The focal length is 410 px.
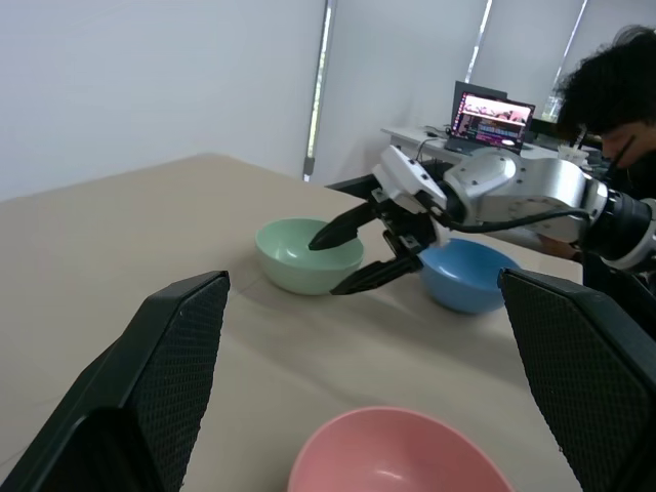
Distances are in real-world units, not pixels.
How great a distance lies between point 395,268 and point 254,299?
0.533ft

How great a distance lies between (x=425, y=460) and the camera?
0.888 ft

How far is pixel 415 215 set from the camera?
0.366 meters

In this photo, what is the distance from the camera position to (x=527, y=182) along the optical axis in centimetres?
35.4

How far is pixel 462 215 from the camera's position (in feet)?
1.180

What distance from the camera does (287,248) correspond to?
0.526m

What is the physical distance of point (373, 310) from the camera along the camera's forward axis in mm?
458

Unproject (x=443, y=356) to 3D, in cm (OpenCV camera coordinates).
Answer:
(11.5, 10.9, 40.5)

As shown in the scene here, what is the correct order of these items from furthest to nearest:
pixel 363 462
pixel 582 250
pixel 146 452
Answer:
pixel 582 250
pixel 363 462
pixel 146 452

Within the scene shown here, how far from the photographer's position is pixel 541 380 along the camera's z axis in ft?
0.269

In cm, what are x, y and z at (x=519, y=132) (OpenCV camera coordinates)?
(71.2, -43.0, 150.1)

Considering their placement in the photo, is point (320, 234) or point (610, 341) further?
point (320, 234)

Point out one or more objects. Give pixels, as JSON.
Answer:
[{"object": "small round mint-green plastic bowl", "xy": [308, 255]}, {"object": "small round sky-blue plastic bowl", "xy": [462, 276]}]

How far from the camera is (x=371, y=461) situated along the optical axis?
0.898 ft

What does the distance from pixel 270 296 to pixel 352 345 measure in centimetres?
11.2

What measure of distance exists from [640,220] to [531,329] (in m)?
0.357

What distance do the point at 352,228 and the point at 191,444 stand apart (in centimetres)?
36.1
